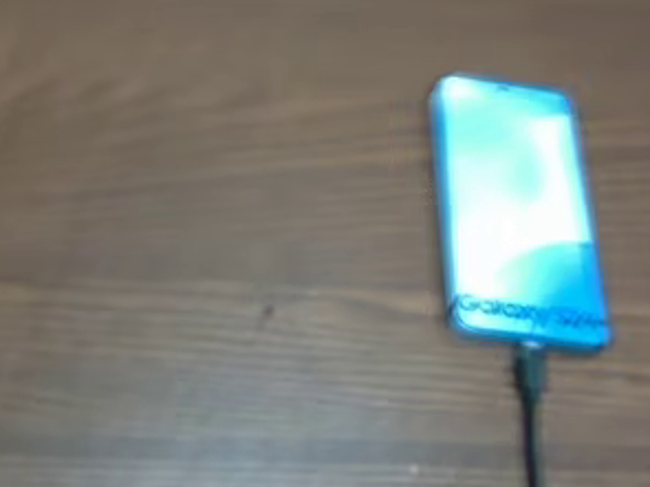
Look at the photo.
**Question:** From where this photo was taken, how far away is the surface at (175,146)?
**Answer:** 14.3 inches

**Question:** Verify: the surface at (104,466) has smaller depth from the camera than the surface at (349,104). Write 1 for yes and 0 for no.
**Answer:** 1

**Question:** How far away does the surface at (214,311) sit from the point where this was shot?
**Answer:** 12.6 inches

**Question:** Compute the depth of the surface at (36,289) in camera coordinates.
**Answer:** 11.9 inches

